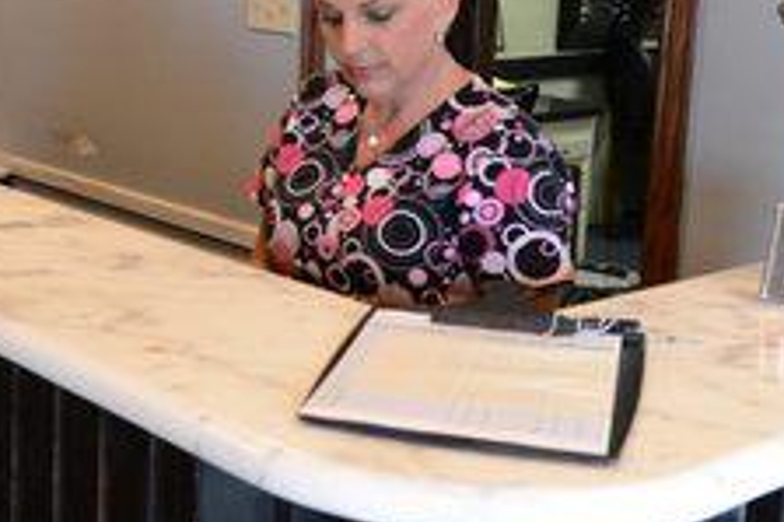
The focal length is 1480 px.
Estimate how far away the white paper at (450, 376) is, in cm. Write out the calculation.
Endpoints: (325, 366), (640, 394)
True size ≈ 23.4 cm
Size in the image = sqrt((640 - 325)^2 + (394 - 366)^2) = 316 px
Distance = focal length * true size / size in the image = 1480 * 23.4 / 316 = 109.6 cm
